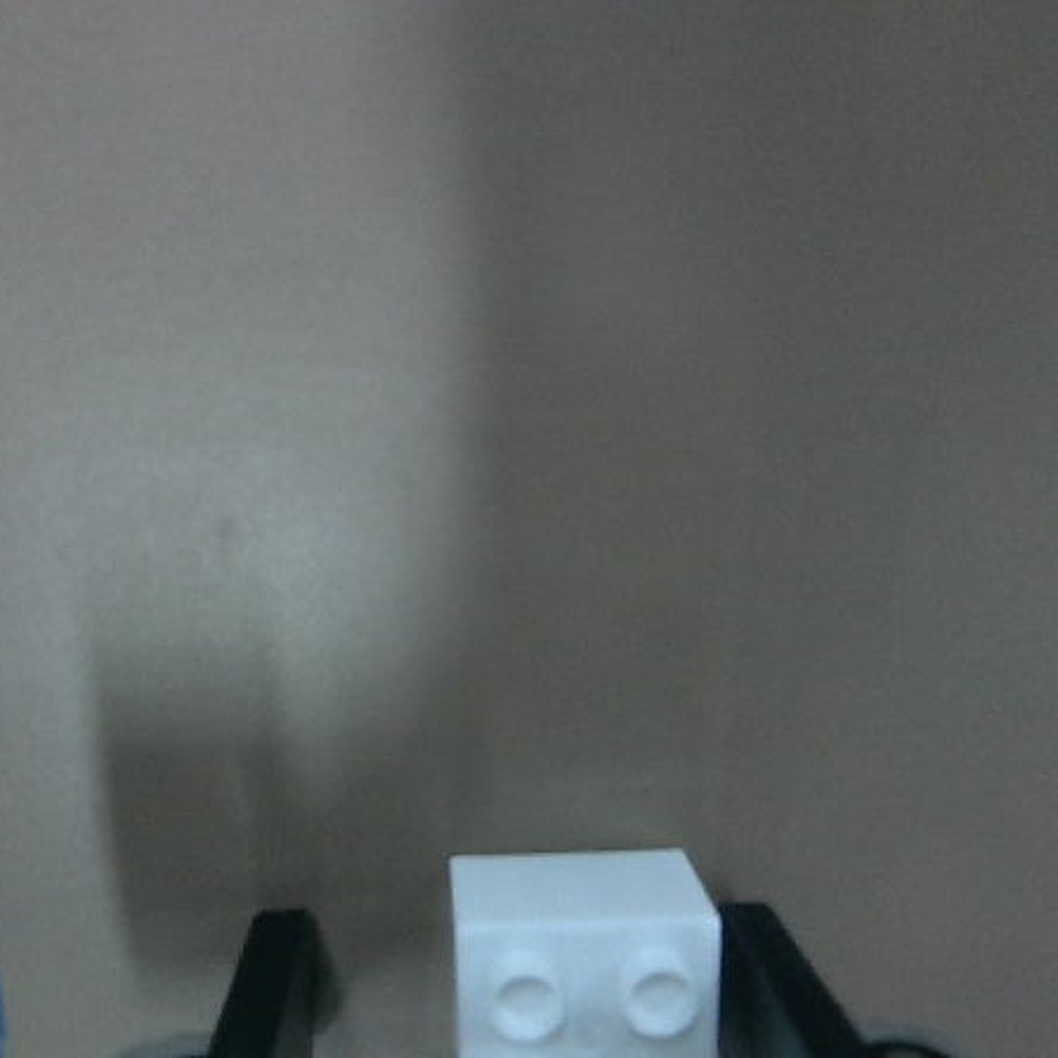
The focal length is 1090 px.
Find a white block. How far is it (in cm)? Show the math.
Pixel: (589, 955)
Edge pixels: (456, 991), (716, 991)
Span in pixels = 716 - 456 = 260 px
Physical span ≈ 3.2 cm
Distance from the camera = focal length * physical span / span in pixels = 1090 * 3.2 / 260 = 13.4 cm
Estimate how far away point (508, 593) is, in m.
0.14
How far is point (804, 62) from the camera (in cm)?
13.1
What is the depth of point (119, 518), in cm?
14.1
